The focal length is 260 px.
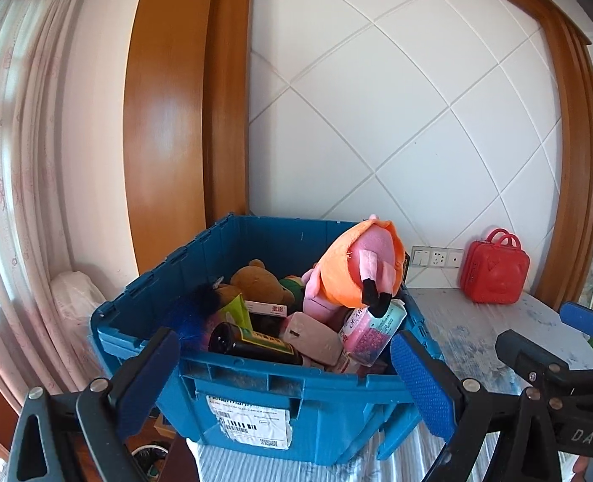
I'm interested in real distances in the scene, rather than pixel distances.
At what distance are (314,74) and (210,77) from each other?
0.316m

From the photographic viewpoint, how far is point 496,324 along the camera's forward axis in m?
0.696

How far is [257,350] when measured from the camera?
0.245m

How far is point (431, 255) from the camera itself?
87.0cm

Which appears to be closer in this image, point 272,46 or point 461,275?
point 272,46

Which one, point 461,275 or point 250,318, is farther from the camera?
point 461,275

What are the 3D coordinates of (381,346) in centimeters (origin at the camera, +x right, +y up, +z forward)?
(10.5, -12.7, 28.6)

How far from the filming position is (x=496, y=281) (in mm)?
747

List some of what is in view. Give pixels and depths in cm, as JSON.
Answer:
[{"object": "blue crate", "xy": [300, 397], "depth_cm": 19.7}]

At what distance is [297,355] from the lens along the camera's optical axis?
288mm

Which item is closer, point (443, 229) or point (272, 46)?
point (272, 46)

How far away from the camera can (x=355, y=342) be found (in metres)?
0.287

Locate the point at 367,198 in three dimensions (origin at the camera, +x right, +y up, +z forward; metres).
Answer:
(0.233, 0.140, 0.819)

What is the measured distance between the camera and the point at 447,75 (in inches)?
25.77

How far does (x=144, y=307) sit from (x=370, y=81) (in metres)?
0.846

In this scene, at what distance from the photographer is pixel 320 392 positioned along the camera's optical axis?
0.631 ft

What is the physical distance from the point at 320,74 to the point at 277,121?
0.693ft

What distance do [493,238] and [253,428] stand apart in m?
1.057
